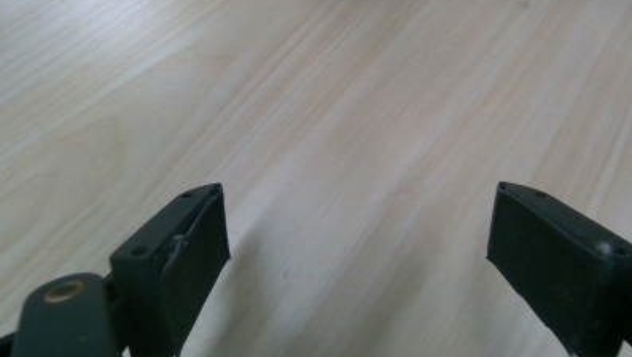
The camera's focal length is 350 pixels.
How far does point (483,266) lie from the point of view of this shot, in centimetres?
The camera is 12.1 centimetres from point (483,266).
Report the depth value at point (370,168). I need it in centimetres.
It's 13.5 centimetres away.
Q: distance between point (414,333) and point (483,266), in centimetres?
Roughly 3.5 centimetres.
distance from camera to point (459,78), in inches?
Looks like 6.0 inches.
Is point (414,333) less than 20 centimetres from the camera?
yes
